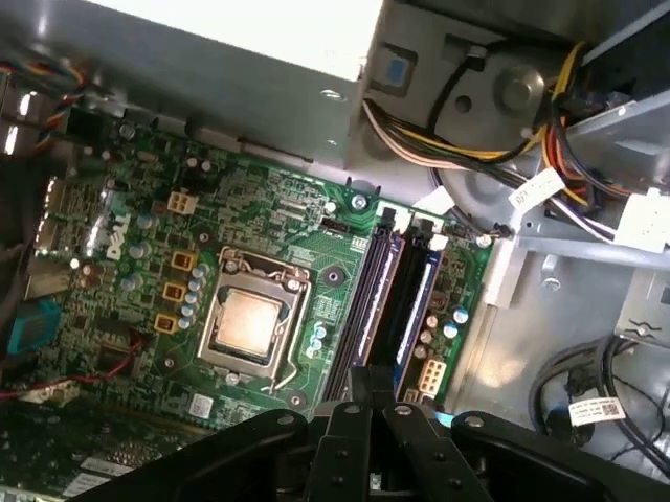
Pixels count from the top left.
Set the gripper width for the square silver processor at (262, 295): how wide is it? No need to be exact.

~2in

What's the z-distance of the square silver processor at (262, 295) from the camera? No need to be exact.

~9in

